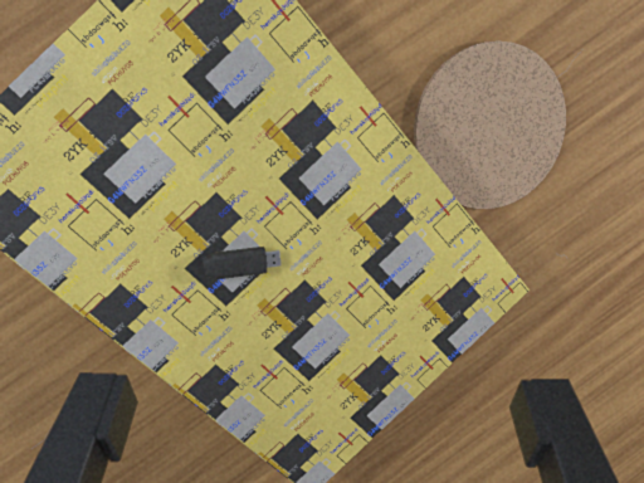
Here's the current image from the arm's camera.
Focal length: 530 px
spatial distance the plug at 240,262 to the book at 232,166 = 1.8 inches.
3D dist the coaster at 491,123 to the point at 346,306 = 5.2 inches.
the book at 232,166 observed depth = 9.7 inches.
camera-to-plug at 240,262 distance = 9.9 inches.
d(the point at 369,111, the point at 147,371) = 7.3 inches.
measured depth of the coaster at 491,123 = 11.9 inches.
